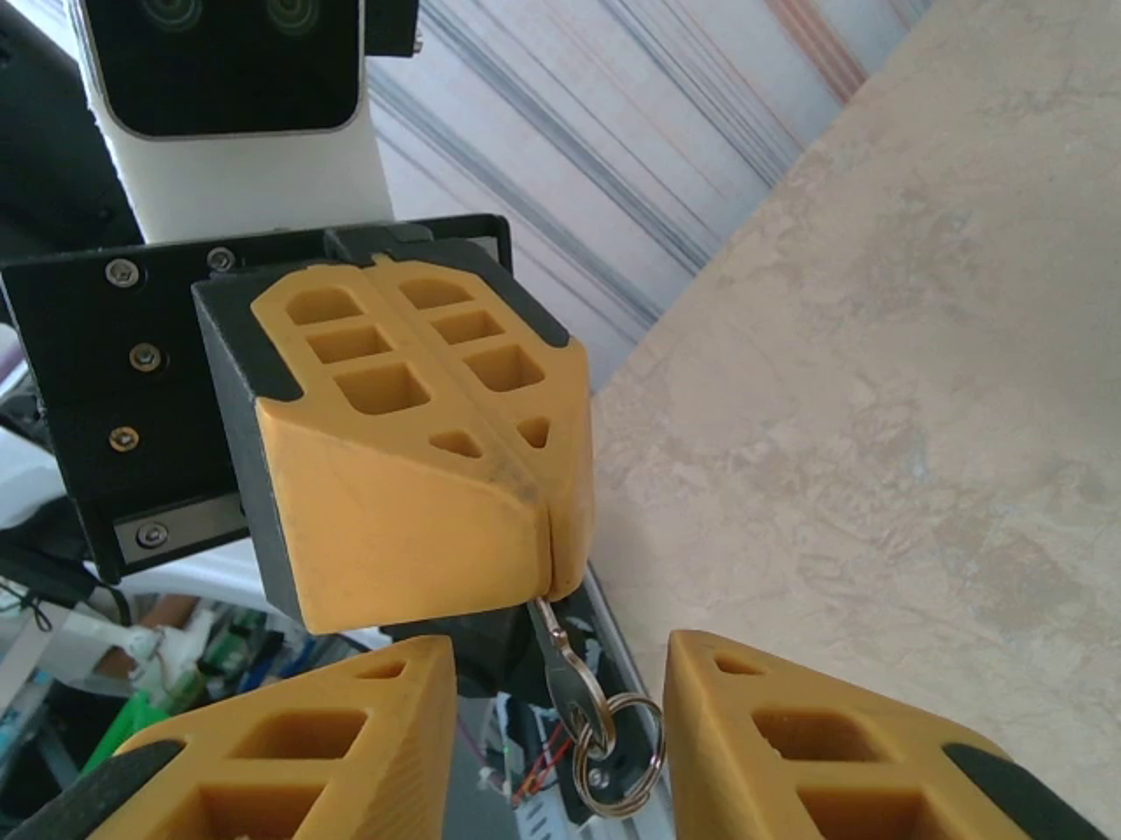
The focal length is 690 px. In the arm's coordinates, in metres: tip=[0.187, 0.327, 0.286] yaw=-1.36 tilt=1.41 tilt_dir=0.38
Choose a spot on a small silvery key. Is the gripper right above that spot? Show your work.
Small silvery key: at (557, 651)
Spot straight below the gripper: (570, 677)
Gap right in the image ≈ 0.007 m
Gap up in the image ≈ -0.002 m
Image right, in the arm's axes = (cos(yaw), sin(yaw)) = (cos(-1.36), sin(-1.36)) = (0.209, -0.978)
Image up, in the arm's axes = (-sin(yaw), cos(yaw)) = (0.978, 0.209)
Move = gap right * image right + gap up * image up = 0.007 * (0.209, -0.978) + (-0.002) * (0.978, 0.209) = (0.000, -0.007) m
New position = tip + move = (0.187, 0.327) + (0.000, -0.007) = (0.187, 0.320) m
Length of the move = sqrt(0.000^2 + (-0.007)^2) = 0.007 m
Lined up (within 0.02 m)? 0.007 < 0.02, so yes
